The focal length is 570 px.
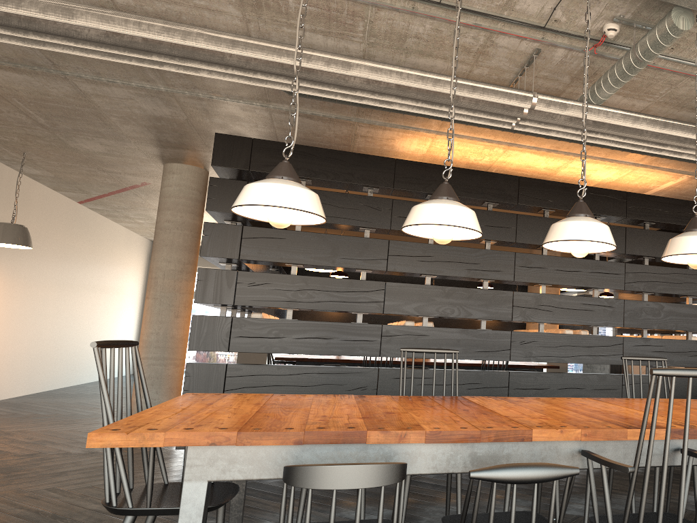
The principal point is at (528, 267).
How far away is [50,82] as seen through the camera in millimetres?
4803

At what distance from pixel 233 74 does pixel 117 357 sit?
11.1m

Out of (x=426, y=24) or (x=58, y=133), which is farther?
(x=58, y=133)

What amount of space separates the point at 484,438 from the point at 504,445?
4.1 inches

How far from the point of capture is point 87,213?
32.6 feet

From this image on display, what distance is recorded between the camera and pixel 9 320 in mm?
7822

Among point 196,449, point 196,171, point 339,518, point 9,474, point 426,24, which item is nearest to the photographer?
point 196,449

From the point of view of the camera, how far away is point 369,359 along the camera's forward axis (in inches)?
199

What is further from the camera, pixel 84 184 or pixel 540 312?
pixel 84 184

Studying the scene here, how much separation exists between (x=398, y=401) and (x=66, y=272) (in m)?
9.69

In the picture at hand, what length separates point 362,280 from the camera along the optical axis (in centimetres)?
507

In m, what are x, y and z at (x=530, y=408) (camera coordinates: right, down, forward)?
(0.01, 0.65, 2.61)

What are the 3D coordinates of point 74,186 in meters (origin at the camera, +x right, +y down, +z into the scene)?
(-6.72, -1.20, 8.38)

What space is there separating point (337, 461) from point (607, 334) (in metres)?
16.4

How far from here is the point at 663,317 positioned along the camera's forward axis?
604 centimetres

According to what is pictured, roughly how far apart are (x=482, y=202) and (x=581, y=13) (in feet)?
8.11

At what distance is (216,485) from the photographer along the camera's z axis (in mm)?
2293

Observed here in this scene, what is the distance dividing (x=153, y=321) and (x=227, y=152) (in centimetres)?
313

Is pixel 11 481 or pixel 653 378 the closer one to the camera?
pixel 653 378

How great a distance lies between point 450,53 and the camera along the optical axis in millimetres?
4019

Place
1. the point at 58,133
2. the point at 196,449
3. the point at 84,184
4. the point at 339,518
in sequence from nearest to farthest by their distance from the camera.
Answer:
1. the point at 196,449
2. the point at 339,518
3. the point at 58,133
4. the point at 84,184

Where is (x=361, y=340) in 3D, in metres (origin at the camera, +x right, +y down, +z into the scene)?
(-1.47, 0.65, 5.01)

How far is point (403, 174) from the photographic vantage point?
5.30 meters
